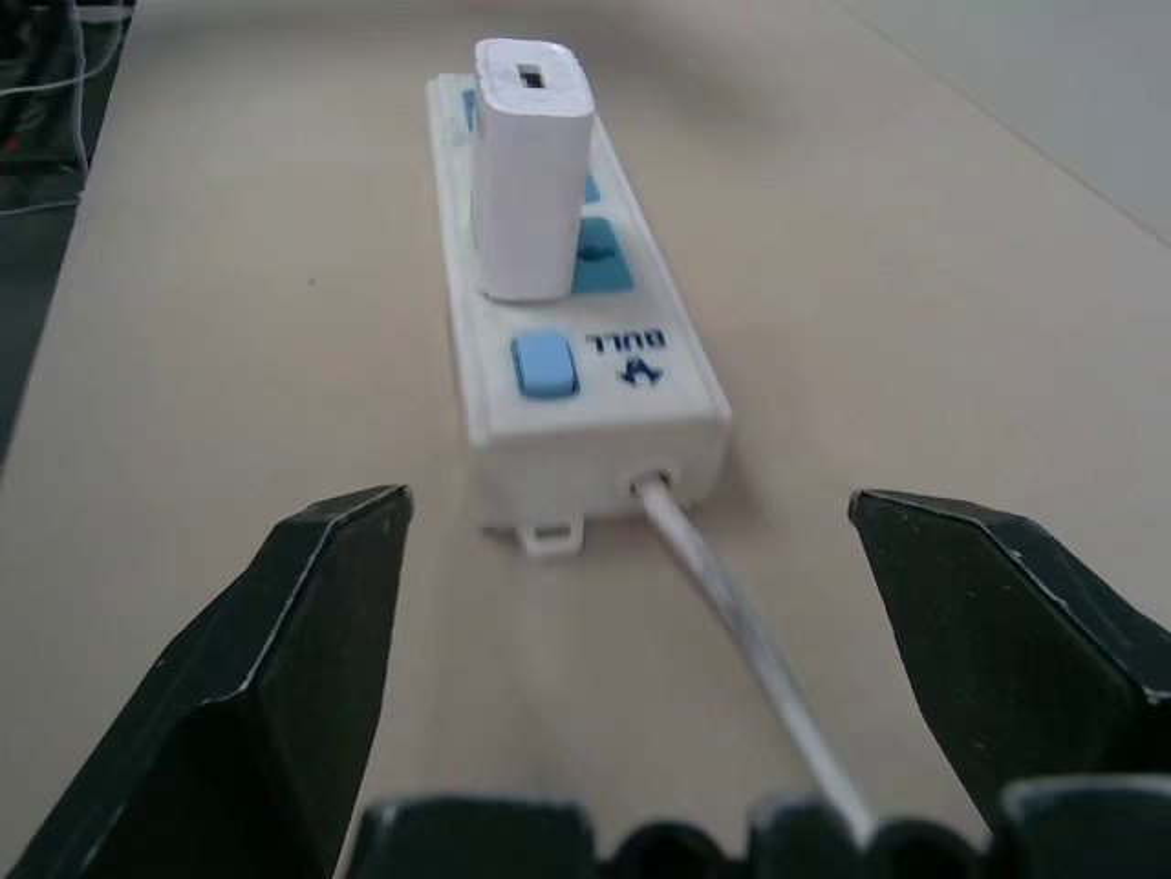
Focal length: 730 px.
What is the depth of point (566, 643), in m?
0.16
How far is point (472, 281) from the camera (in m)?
0.19
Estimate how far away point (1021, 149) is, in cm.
36.7
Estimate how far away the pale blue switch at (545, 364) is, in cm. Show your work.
Actual size ≈ 1.3 cm
Edges: (517, 370), (571, 359)
Size in pixels = √((571 - 517)² + (370 - 359)²) = 55 px
Distance from the camera = focal length · actual size / size in pixels = 730 · 1.3 / 55 = 17.3 cm
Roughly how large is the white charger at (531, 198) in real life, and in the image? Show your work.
Actual size ≈ 6.2 cm
Edges: (529, 299), (536, 43)
Size in pixels = √((536 - 529)² + (299 - 43)²) = 256 px
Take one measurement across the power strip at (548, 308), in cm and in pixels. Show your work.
Actual size ≈ 5.9 cm
Edges: (450, 322), (675, 292)
Size in pixels = √((675 - 450)² + (322 - 292)²) = 227 px
